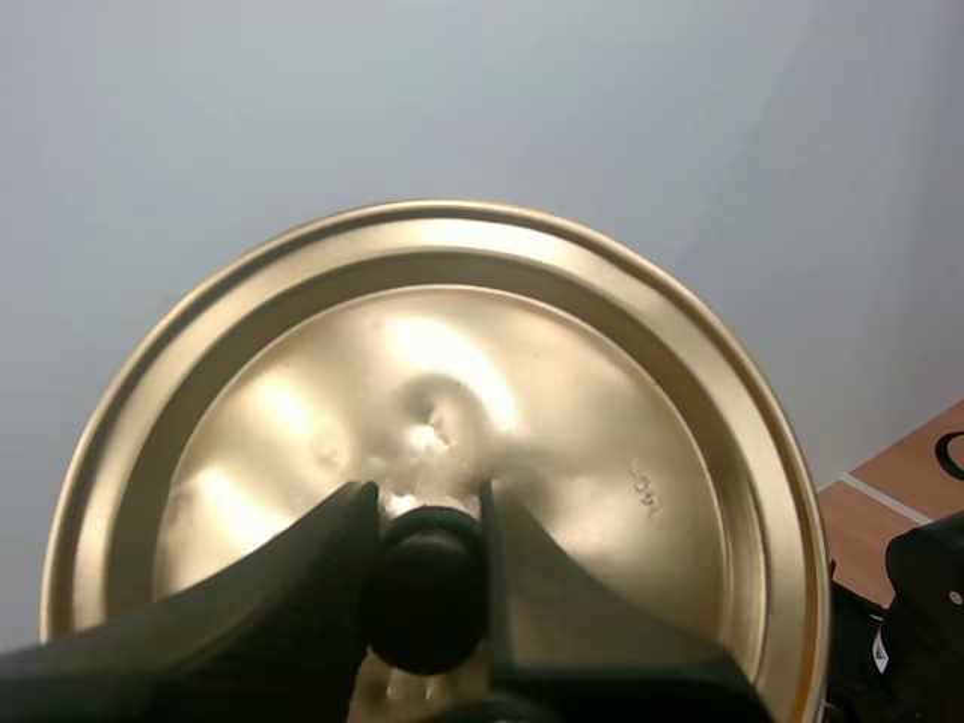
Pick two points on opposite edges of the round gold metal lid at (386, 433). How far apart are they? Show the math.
Real span: about 15.9 cm
Opposite edges: (103, 401), (808, 481)
Apparent span = sqrt((808 - 103)^2 + (481 - 401)^2) = 710 px
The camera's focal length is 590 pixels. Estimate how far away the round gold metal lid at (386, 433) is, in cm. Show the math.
Distance from the camera = focal length * real span / apparent span = 590 * 15.9 / 710 = 13.2 cm
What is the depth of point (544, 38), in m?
0.416
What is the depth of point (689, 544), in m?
0.135
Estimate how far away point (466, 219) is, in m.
0.138
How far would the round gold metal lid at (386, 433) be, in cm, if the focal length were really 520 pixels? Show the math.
Distance from the camera = focal length * real span / apparent span = 520 * 15.9 / 710 = 11.6 cm
